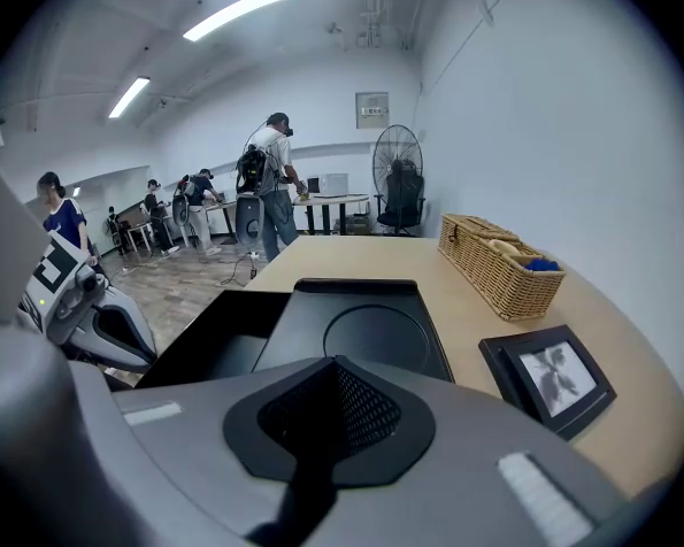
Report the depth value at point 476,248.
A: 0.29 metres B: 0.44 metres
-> A: 0.29 metres
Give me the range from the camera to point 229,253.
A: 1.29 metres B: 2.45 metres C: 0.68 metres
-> B: 2.45 metres
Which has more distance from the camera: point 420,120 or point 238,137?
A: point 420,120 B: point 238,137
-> B: point 238,137
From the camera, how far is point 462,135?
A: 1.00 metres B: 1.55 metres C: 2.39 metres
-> A: 1.00 metres
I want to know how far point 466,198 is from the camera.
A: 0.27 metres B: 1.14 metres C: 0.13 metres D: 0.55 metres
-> B: 1.14 metres
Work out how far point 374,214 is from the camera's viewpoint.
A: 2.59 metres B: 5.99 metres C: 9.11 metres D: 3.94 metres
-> A: 2.59 metres
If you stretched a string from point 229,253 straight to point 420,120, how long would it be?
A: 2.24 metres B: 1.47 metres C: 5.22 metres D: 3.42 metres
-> D: 3.42 metres
